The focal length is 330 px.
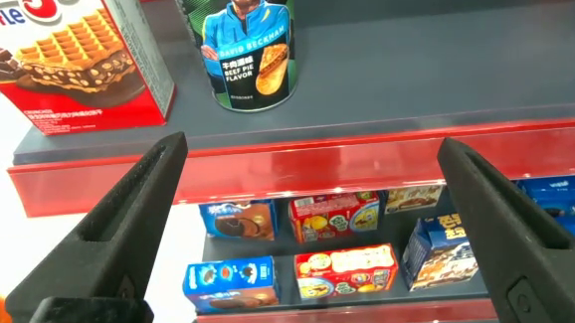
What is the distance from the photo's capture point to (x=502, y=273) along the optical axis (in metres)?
0.086

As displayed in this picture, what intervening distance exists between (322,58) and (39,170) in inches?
8.47

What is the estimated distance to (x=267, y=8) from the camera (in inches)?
7.16

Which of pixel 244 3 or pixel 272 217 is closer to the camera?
pixel 244 3

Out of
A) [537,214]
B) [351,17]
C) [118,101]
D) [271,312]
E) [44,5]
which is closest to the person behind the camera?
[537,214]

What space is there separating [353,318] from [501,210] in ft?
1.563

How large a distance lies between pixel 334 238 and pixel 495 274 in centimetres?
49.4

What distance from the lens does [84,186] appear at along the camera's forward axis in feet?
0.720

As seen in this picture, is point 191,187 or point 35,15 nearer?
point 35,15

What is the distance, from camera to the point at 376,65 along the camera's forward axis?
0.242 metres

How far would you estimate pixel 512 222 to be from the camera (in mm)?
84

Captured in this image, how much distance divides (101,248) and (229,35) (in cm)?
14.7

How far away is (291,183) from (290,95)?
0.200 ft

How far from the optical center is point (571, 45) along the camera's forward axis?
242mm

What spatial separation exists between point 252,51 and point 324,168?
3.37 inches

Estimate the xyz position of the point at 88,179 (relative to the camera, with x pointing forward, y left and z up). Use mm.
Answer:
(217, 135, -12)

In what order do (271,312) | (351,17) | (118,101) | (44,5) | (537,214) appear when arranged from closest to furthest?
(537,214) < (44,5) < (118,101) < (351,17) < (271,312)

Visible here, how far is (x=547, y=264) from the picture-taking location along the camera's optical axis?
72 millimetres

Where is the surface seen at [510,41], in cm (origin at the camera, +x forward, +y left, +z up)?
(25.0, -17.2, 9.3)

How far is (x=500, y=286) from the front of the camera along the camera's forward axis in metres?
0.087

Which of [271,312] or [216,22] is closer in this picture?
[216,22]

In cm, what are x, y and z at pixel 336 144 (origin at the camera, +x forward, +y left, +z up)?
(20.4, -3.1, 1.1)

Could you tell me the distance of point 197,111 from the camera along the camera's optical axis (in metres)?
0.227
